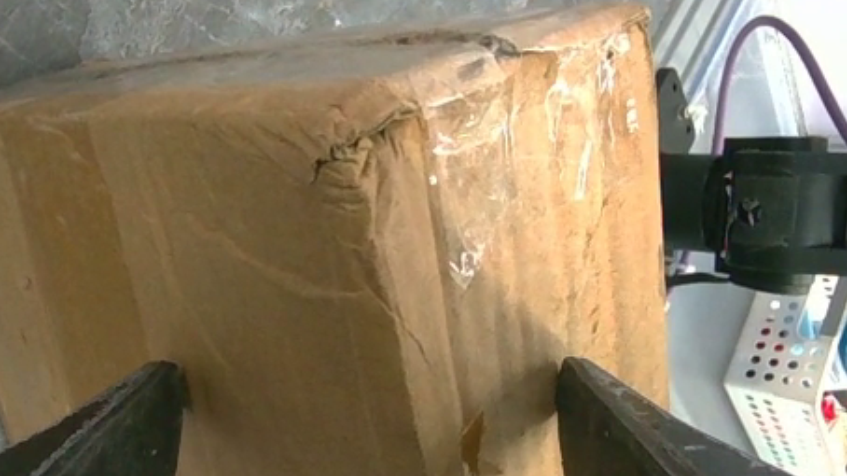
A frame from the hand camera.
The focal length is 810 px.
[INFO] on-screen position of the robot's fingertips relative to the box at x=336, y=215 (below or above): Below.
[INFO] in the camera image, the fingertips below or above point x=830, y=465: Above.
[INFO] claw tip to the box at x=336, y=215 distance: 53 mm.
